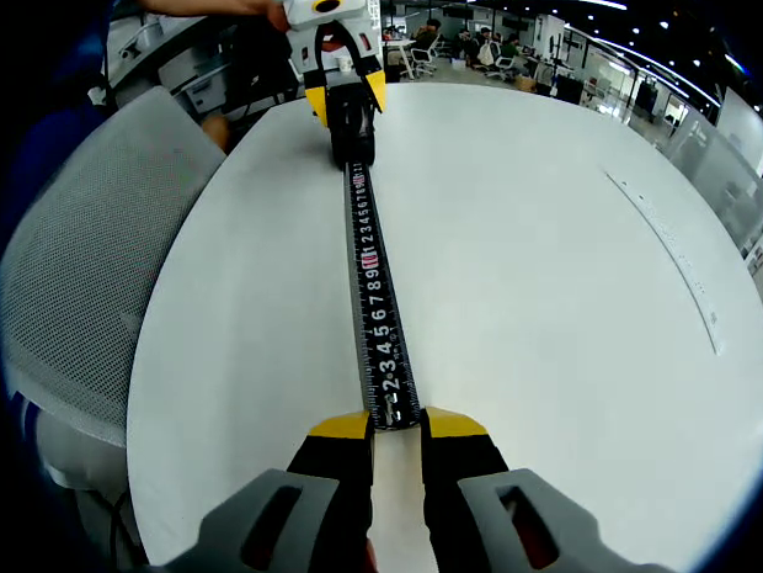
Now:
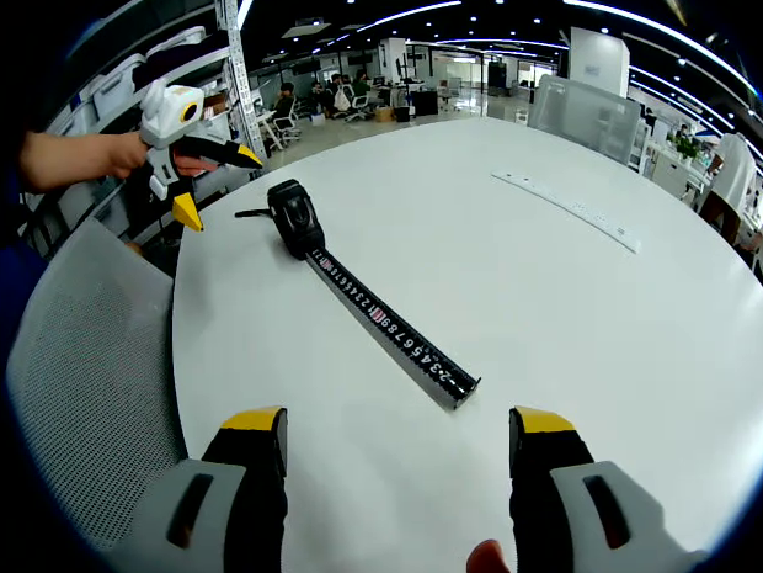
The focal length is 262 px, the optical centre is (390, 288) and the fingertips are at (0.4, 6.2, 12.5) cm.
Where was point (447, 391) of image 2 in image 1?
[378, 407]
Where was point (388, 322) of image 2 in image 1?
[374, 274]
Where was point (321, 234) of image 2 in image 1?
[372, 149]
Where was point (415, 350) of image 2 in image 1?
[380, 328]
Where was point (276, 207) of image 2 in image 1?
[330, 104]
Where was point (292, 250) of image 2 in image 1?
[336, 157]
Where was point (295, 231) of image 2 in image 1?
[345, 135]
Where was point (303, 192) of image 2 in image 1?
[366, 97]
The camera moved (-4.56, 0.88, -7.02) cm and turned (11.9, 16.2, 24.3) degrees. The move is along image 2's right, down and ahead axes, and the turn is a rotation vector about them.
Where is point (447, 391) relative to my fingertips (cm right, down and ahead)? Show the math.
Match in image 1: (378, 407)
Lens distortion: small
Corrected for the turn = (378, 407) rotated by (-11.9, -16.2, -24.3) degrees = (369, 494)
Disparity in y = 494 − 391 = 103 px
Pixels from centre = 494 − 288 = 206 px
Depth = (focal length × move down − pixels from centre × move ahead) ÷ disparity = (262 × 0.88 − 206 × (-7.02)) ÷ 103 = (230.56 − (-1446.12)) ÷ 103 = 1676.68 ÷ 103 = 16.3 cm
Right of the camera ≈ 3.8 cm
Down from the camera ≈ 6.9 cm
From the fingertips = (right, down, depth) − fingertips = (3.8, 6.9, 16.3) − (0.4, 6.2, 12.5) = (3.4, 0.7, 3.8) cm
Is that point where the fingertips would close? no
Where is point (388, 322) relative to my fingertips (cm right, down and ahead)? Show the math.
Match in image 1: (374, 274)
Lens distortion: small
Corrected for the turn = (374, 274) rotated by (-11.9, -16.2, -24.3) degrees = (305, 353)
Disparity in x = 305 − 388 = -83 px
Pixels from centre = 305 − 390 = -85 px
Depth = (focal length × move right − pixels from centre × move ahead) ÷ disparity = (262 × (-4.56) − (-85) × (-7.02)) ÷ (-83) = (-1194.72 − 596.7) ÷ (-83) = -1791.42 ÷ (-83) = 21.6 cm
Right of the camera = (x − centre x) × depth ÷ focal length = (388 − 390) × 21.6 ÷ 262 = -0.2 cm
Down from the camera = (y − centre y) × depth ÷ focal length = (322 − 288) × 21.6 ÷ 262 = 2.8 cm
From the fingertips = (right, down, depth) − fingertips = (-0.2, 2.8, 21.6) − (0.4, 6.2, 12.5) = (-0.6, -3.4, 9.1) cm
Is that point where the fingertips would close? no
